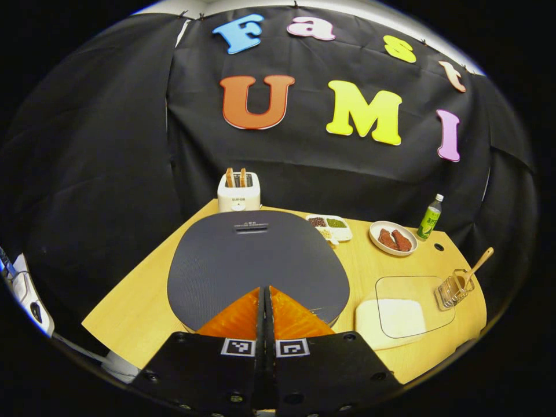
Operator: between the spot at pixel (x=191, y=165) and the green bottle seen at (x=430, y=217) which is further from camera
Return JSON.
Robot: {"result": "spot at pixel (x=191, y=165)"}
Operator: Nearer to camera: the white toaster seen at (x=239, y=194), or the small white divided dish seen at (x=329, y=227)? Return JSON.
Robot: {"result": "white toaster"}
Operator: How much distance separates the camera from the pale wooden tabletop seen at (x=145, y=301) (centimeters)? Return JSON.
Robot: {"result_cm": 27.2}
